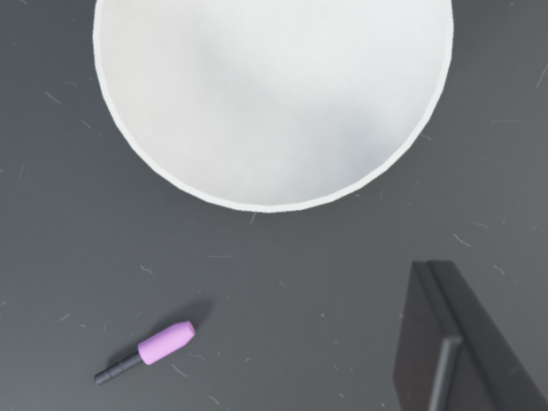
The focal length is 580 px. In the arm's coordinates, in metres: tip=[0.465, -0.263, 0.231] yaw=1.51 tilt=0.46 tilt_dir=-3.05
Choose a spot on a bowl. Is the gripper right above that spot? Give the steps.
Bowl: pixel (272, 84)
Where the gripper would land: (266, 236)
Gap right in the image ≈ 0.000 m
Gap up in the image ≈ 0.081 m
Image right, in the arm's axes = (cos(yaw), sin(yaw)) = (cos(1.51), sin(1.51)) = (0.061, 0.998)
Image up, in the arm's axes = (-sin(yaw), cos(yaw)) = (-0.998, 0.061)
Move = gap right * image right + gap up * image up = 0.000 * (0.061, 0.998) + 0.081 * (-0.998, 0.061) = (-0.081, 0.005) m
Target = tip + move = (0.465, -0.263) + (-0.081, 0.005) = (0.384, -0.258) m
Length of the move = sqrt((-0.081)^2 + 0.005^2) = 0.081 m
Lined up (within 0.02 m)? 0.081 >= 0.02, so no
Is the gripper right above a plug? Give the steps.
Plug: pixel (150, 351)
Where the gripper would land: (266, 236)
Gap right in the image ≈ -0.058 m
Gap up in the image ≈ -0.061 m
Image right, in the arm's axes = (cos(yaw), sin(yaw)) = (cos(1.51), sin(1.51)) = (0.061, 0.998)
Image up, in the arm's axes = (-sin(yaw), cos(yaw)) = (-0.998, 0.061)
Move = gap right * image right + gap up * image up = -0.058 * (0.061, 0.998) + (-0.061) * (-0.998, 0.061) = (0.057, -0.062) m
Target = tip + move = (0.465, -0.263) + (0.057, -0.062) = (0.522, -0.325) m
Length of the move = sqrt(0.057^2 + (-0.062)^2) = 0.084 m
Lined up (within 0.02 m)? 0.084 >= 0.02, so no
